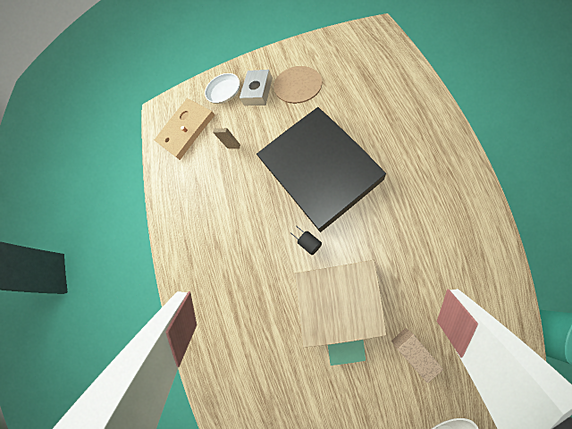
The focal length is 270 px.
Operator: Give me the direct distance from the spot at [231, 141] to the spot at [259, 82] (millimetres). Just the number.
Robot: 128
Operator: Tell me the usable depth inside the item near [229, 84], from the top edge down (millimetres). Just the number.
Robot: 13
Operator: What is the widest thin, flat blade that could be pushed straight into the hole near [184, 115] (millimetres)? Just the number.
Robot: 21
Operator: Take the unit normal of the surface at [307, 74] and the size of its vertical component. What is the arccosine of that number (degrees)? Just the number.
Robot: 0
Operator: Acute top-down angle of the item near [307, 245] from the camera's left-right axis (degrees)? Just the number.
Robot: 41
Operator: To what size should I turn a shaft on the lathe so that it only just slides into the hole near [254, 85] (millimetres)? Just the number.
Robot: 22
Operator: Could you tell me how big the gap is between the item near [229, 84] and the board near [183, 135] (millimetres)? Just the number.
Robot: 14
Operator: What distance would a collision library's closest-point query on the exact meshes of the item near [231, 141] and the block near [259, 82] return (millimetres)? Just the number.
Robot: 82
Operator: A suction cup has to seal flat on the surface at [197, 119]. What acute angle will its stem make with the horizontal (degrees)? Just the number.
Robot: 89
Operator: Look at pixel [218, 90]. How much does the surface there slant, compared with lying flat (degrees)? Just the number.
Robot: 1
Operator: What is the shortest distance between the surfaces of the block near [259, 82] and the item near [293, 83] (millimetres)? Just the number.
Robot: 7
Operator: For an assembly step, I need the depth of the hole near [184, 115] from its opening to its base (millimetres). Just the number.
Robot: 5
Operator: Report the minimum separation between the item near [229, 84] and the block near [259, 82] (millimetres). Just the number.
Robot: 13
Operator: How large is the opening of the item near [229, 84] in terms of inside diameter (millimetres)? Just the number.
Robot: 70
